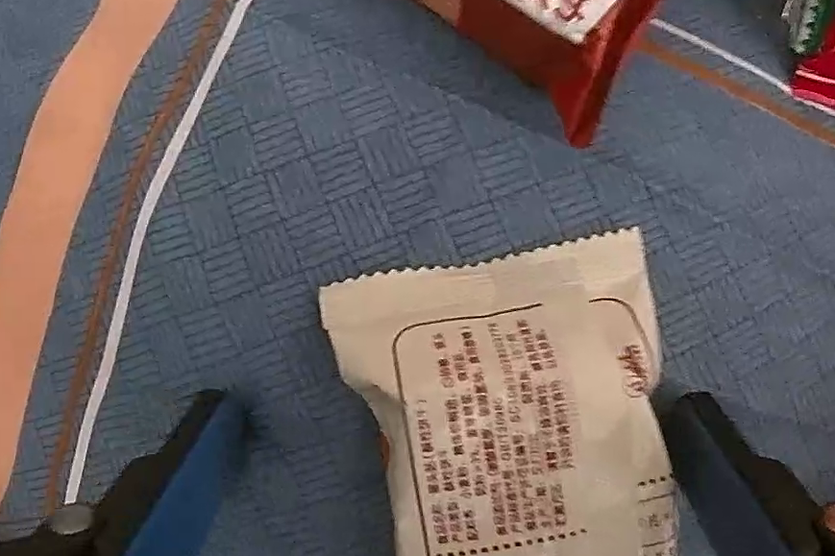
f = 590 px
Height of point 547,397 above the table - 18 mm
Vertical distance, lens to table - 117 mm
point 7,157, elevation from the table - 0 mm
